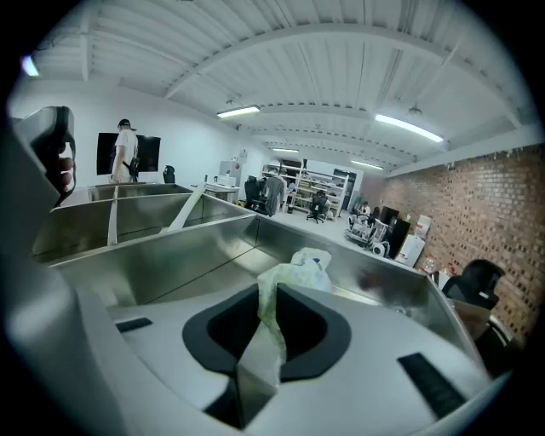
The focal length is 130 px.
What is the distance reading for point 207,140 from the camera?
2824mm

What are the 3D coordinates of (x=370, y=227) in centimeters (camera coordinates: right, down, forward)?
(236.2, 27.5, 267.3)

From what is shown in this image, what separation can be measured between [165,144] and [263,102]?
87.64 inches

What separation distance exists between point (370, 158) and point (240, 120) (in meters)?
3.995

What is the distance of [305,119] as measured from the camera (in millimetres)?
2515

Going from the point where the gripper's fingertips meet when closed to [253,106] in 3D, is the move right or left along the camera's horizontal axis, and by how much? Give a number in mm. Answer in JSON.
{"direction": "left", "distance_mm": 325}

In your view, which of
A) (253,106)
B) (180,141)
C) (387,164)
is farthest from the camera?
(387,164)

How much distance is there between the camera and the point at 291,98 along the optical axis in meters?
1.848

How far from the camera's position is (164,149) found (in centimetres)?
205.0

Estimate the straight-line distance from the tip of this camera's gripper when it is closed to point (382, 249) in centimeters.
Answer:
293.3

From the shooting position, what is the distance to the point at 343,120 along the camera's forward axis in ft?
6.828

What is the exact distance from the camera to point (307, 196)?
4.400 m

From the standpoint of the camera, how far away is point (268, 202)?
9.503ft

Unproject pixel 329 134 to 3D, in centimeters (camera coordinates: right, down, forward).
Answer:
(150.1, -217.2, 291.7)

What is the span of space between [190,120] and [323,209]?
4.174m

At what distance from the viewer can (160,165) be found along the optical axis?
2085 mm

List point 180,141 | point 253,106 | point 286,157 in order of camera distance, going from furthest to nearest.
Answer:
point 286,157, point 180,141, point 253,106

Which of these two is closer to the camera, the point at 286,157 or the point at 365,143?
the point at 365,143

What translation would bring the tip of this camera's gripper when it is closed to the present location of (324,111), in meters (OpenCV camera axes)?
(0.961, -1.984, 1.755)

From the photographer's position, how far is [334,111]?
5.870 ft

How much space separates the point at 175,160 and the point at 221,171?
4.281ft

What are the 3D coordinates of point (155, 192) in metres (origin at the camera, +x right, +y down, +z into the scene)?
(-0.583, -0.122, 0.500)

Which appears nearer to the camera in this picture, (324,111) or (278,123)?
(324,111)

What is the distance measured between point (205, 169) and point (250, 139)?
2001 mm

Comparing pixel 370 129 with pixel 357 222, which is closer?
pixel 370 129

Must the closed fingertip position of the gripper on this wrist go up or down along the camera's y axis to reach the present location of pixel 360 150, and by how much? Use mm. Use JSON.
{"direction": "up", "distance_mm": 1929}

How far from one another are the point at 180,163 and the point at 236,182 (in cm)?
157.8
